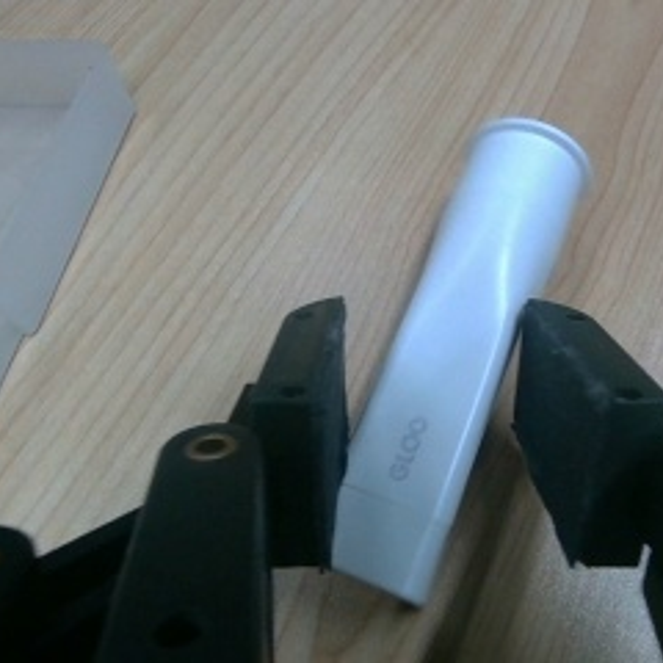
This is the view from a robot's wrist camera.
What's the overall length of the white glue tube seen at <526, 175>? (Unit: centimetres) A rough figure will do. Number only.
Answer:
9
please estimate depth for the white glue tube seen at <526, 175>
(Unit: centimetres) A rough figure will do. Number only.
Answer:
11
